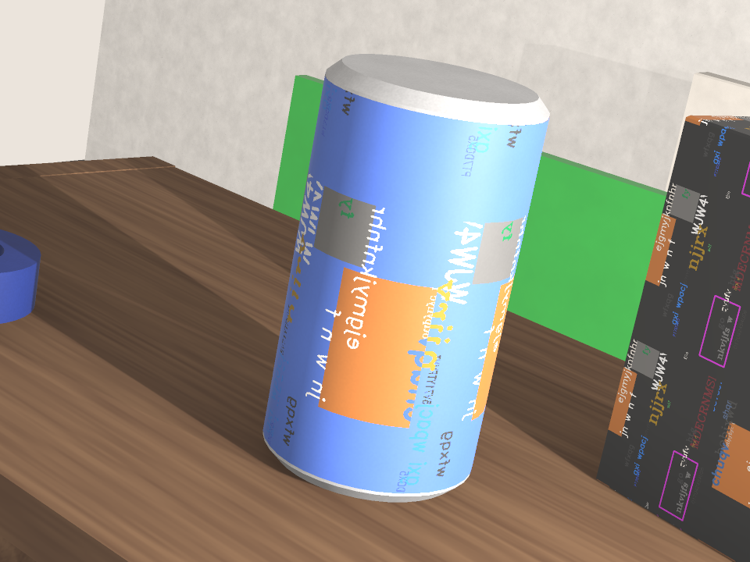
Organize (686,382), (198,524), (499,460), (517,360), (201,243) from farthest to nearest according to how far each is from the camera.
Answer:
(201,243)
(517,360)
(499,460)
(686,382)
(198,524)

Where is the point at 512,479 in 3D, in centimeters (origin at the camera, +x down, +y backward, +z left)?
(6.3, -47.8, -4.4)

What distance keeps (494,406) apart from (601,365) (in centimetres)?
8.0

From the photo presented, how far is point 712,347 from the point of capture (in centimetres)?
45.1

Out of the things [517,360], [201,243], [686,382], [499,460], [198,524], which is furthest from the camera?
[201,243]

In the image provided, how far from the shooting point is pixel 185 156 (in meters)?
5.39

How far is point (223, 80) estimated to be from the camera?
5.21 meters

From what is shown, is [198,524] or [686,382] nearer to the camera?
[198,524]

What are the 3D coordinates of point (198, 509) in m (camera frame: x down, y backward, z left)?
(0.063, -0.420, 0.049)

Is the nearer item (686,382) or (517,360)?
(686,382)

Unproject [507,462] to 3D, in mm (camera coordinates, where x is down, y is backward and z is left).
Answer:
(59, -491, -43)

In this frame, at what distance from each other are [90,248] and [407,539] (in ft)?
0.82

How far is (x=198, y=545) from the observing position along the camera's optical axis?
1.314 ft

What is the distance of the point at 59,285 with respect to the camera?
57.3 centimetres

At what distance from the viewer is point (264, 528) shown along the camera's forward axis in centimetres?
41.7

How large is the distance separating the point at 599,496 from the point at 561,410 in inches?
2.73

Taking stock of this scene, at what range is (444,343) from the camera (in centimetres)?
42.9

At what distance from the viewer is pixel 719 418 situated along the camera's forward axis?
451 millimetres

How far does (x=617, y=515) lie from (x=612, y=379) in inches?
4.92

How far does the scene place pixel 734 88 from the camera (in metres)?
3.05

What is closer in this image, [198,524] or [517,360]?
[198,524]

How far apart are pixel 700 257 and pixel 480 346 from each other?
73 millimetres

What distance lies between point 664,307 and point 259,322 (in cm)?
17.3
